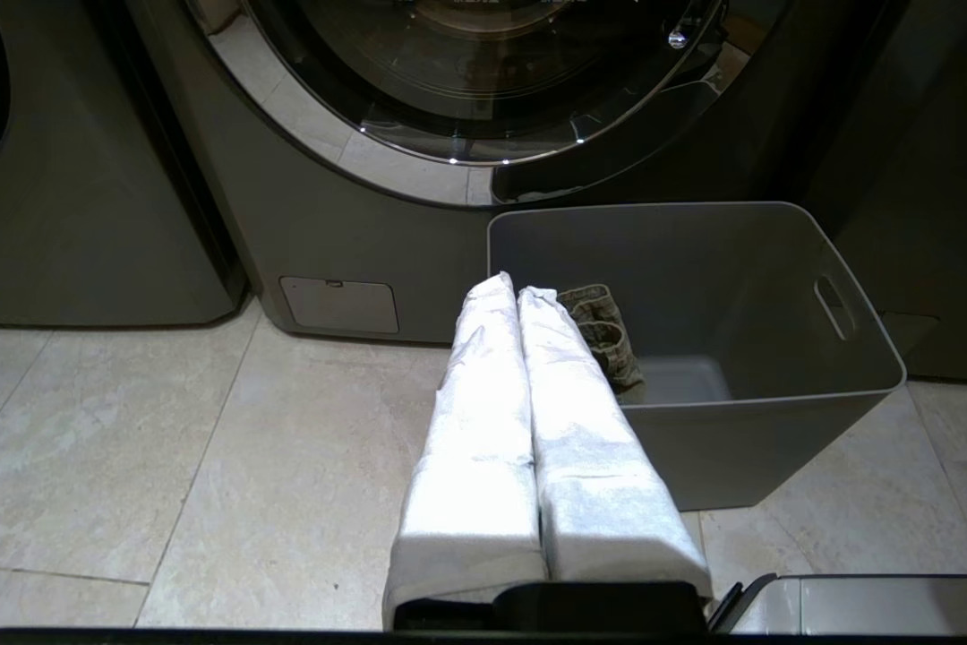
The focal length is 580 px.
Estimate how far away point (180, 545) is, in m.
0.71
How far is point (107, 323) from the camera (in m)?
0.89
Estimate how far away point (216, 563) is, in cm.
69.3
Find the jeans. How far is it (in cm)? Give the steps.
Position in the image: (604, 331)
Edges: (579, 287), (638, 384)
Size in pixels = sqrt((638 - 579)**2 + (384 - 287)**2) = 114 px
Real size ~ 13.8 cm
Distance = focal length * real size / size in pixels = 580 * 13.8 / 114 = 70.2 cm
